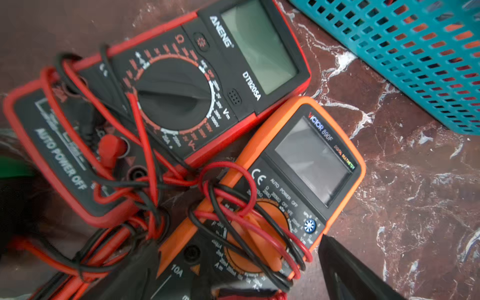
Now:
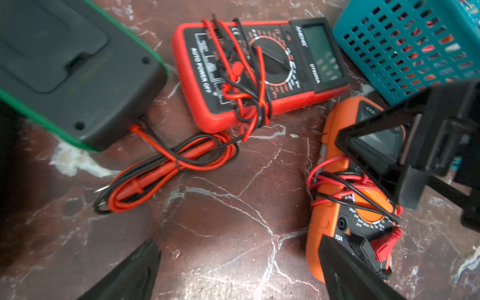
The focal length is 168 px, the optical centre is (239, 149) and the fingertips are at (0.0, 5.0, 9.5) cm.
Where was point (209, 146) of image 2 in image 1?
[124, 234]
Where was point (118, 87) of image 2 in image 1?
out of view
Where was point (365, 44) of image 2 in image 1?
[339, 9]
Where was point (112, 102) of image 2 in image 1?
out of view
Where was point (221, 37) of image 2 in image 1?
[78, 93]
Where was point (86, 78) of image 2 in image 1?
out of view
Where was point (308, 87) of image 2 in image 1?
[244, 111]
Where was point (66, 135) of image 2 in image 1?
out of view
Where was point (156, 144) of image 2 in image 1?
[52, 258]
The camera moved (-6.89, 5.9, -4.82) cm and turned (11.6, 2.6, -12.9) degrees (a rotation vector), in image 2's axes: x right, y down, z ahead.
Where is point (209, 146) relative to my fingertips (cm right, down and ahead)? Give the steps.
In image 1: (124, 234)
Lens distortion: small
Without the rotation = (124, 234) rotated by (-11.6, -2.6, 12.9) degrees = (74, 251)
Shift in x = 74 − 209 = -135 px
Pixels from centre = 74 − 239 = -165 px
Depth = (focal length × move right − pixels from centre × move ahead) / shift = (168 × (-6.89) − (-165) × (-4.82)) / (-135) = (-1157.52 − 795.3) / (-135) = -1952.82 / (-135) = 14.5 cm
Right of the camera = (x − centre x) × depth / focal length = (209 − 239) × 14.5 / 168 = -2.6 cm
Down from the camera = (y − centre y) × depth / focal length = (146 − 149) × 14.5 / 168 = -0.3 cm
From the fingertips = (right, down, depth) − fingertips = (-2.6, -0.3, 14.5) − (0.0, 5.0, 9.5) = (-2.6, -5.3, 5.0) cm
Between the fingers? no
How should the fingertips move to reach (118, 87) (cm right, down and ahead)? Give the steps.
In image 1: out of view, so can't triangulate
Depth by eye ≈ 11.0 cm
Right of the camera ≈ -7.9 cm
Down from the camera ≈ -3.8 cm
From the fingertips = (right, down, depth) − fingertips = (-7.9, -3.8, 11.0) − (0.0, 5.0, 9.5) = (-7.9, -8.8, 1.5) cm
Between the fingers? no
